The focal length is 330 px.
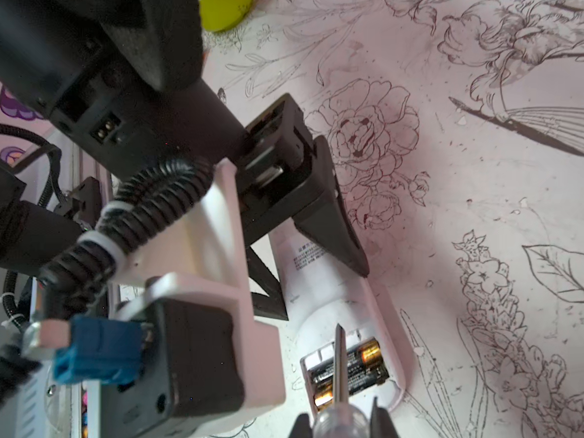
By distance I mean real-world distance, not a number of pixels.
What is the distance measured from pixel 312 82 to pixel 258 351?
271mm

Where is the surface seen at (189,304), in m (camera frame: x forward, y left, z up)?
(0.103, 0.029, -0.024)

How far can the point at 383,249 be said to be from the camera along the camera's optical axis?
214 mm

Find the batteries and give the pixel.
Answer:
[353, 369]

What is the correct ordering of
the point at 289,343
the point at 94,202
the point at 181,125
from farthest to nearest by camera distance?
the point at 94,202, the point at 289,343, the point at 181,125

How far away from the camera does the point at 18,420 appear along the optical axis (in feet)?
1.11

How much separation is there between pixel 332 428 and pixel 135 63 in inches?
5.15

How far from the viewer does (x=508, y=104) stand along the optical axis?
8.20 inches

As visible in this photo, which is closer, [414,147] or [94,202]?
[414,147]

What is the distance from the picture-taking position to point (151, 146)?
0.15m

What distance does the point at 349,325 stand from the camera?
0.618 ft

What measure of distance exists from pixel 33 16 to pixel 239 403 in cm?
13.4

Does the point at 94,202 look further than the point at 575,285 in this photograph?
Yes

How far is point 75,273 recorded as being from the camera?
0.10 m

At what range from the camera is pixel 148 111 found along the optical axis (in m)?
0.14

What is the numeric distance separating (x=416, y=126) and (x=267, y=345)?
0.634 ft

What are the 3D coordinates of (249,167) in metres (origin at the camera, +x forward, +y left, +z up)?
(0.148, 0.017, 0.020)

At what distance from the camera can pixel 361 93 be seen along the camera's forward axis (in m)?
0.28
